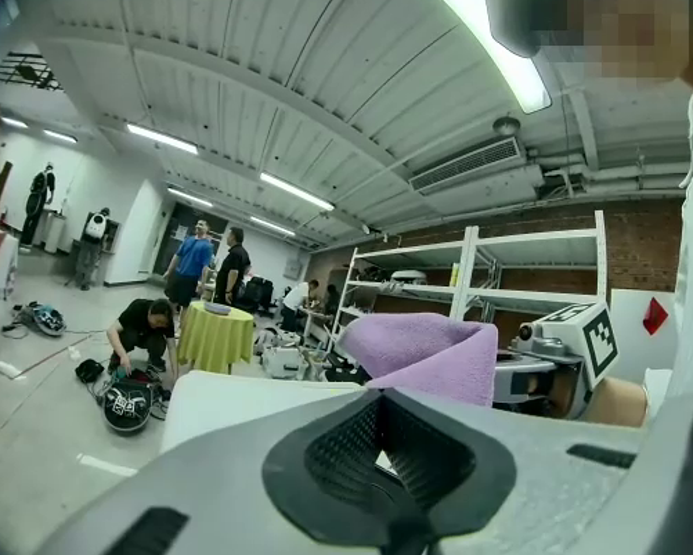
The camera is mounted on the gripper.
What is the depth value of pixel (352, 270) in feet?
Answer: approx. 11.4 ft
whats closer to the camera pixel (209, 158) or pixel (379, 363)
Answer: pixel (379, 363)
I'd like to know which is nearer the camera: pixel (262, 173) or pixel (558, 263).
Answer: pixel (558, 263)
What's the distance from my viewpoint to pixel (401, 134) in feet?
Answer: approx. 6.5 ft
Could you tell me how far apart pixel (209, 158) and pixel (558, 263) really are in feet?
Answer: approx. 16.9 ft
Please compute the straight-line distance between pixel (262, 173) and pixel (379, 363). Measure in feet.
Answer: approx. 11.3 ft
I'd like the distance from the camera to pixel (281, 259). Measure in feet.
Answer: approx. 18.8 ft
